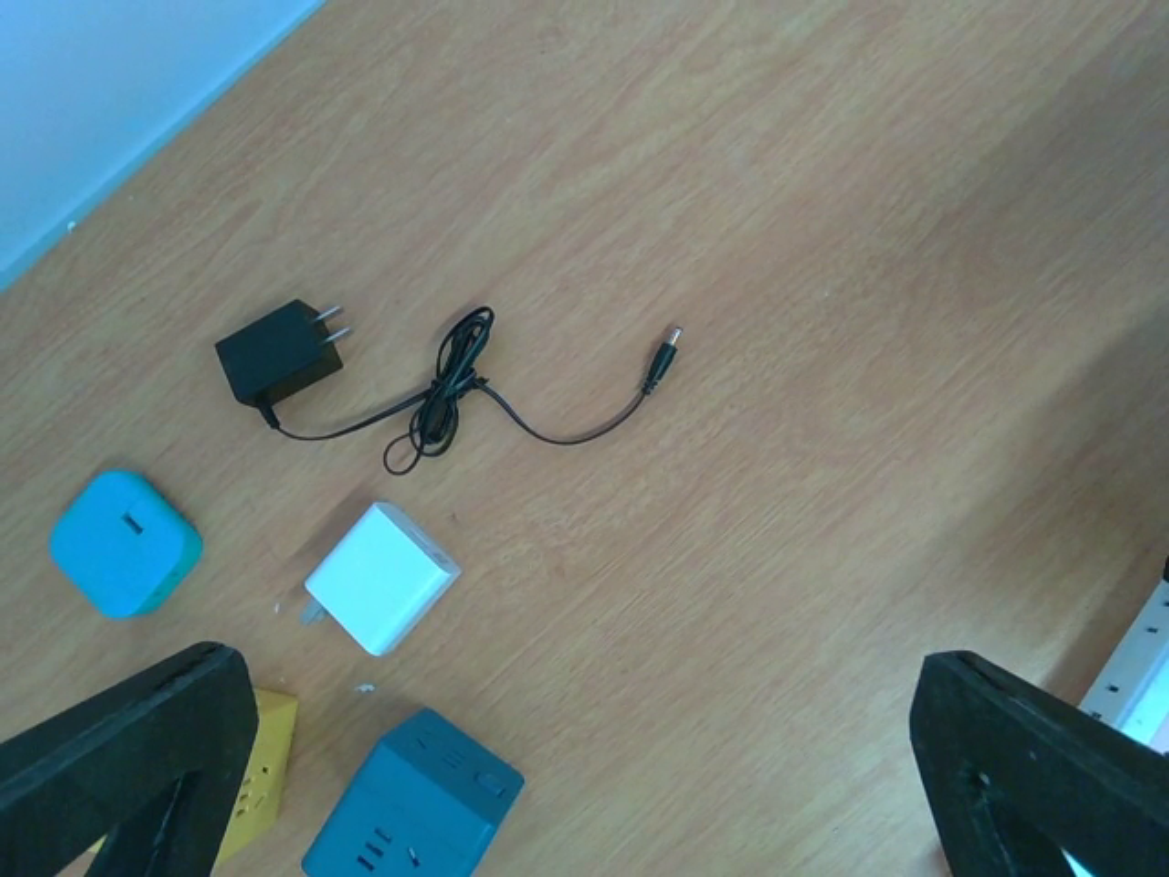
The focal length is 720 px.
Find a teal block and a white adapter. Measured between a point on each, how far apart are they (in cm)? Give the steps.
Teal block: pixel (119, 543), depth ≈ 35.3 cm
White adapter: pixel (382, 580), depth ≈ 32.1 cm
Offset across the image ≈ 14.1 cm
Depth offset = 35.3 - 32.1 = 3.2 cm
Distance = sqrt(offset across the image^2 + depth offset^2) = sqrt(14.1^2 + 3.2^2) = 14.5 cm
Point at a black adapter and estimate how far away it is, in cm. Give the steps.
Pixel: (278, 353)
Edge pixels: (231, 387), (329, 331)
Size in pixels = sqrt((329 - 231)^2 + (387 - 331)^2) = 113 px
Actual size ≈ 5.4 cm
Depth = focal length * actual size / size in pixels = 720 * 5.4 / 113 = 34.4 cm
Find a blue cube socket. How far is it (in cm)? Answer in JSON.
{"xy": [411, 815], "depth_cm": 27.4}
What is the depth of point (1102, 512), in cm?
31.4
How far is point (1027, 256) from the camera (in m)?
0.333
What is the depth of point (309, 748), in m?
0.343
